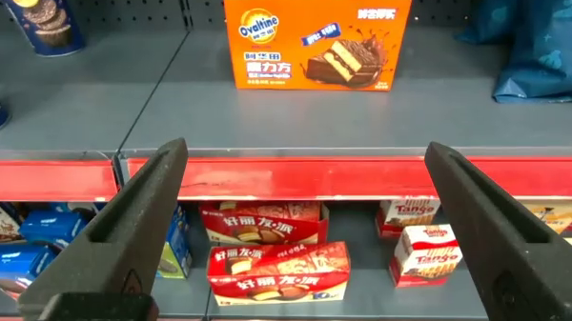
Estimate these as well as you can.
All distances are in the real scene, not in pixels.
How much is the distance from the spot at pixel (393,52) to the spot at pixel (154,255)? 12.6in
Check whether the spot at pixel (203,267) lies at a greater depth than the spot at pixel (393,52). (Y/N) Y
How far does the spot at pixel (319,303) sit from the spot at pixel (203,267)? 9.2in
